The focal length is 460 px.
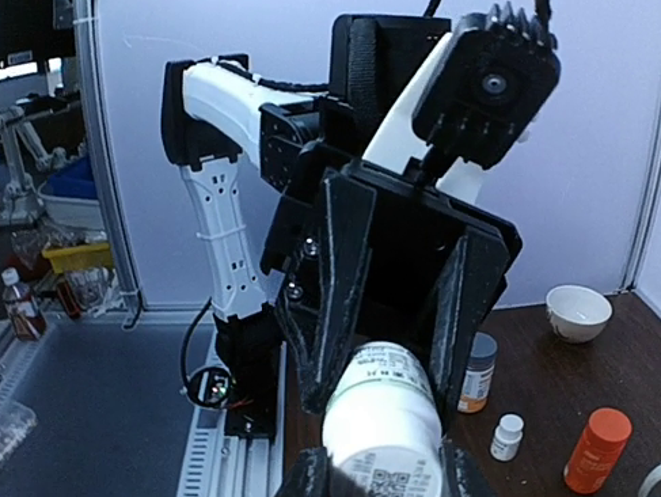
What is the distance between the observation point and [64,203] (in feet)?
2.937

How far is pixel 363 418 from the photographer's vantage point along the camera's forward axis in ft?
0.306

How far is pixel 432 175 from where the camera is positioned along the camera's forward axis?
0.177m

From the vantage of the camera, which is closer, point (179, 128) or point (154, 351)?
point (179, 128)

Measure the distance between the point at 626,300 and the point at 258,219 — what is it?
72.5 centimetres

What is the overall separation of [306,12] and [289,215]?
541 mm

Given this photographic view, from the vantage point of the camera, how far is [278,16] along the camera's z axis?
61.8 cm

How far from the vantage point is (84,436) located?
555 mm

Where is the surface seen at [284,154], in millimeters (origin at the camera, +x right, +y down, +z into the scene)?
(-31, -62, 299)

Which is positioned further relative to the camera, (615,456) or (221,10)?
(221,10)

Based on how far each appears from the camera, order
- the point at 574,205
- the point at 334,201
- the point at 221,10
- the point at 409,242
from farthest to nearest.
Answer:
1. the point at 574,205
2. the point at 221,10
3. the point at 409,242
4. the point at 334,201

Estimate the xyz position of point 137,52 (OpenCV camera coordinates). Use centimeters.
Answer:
(-30.5, -29.6, 62.7)

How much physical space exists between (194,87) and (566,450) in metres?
0.617

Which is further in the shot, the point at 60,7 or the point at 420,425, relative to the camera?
the point at 60,7

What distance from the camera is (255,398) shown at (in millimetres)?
624

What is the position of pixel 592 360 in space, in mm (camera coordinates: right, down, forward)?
(421, 189, 650)

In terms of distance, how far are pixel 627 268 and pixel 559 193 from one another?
27.3 centimetres

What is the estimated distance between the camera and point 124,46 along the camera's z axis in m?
0.621

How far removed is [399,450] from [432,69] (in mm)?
128

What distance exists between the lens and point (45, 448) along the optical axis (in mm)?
526

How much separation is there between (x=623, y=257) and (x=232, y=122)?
86.3cm

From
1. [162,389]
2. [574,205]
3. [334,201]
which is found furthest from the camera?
[574,205]

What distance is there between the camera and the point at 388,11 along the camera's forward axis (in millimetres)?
620
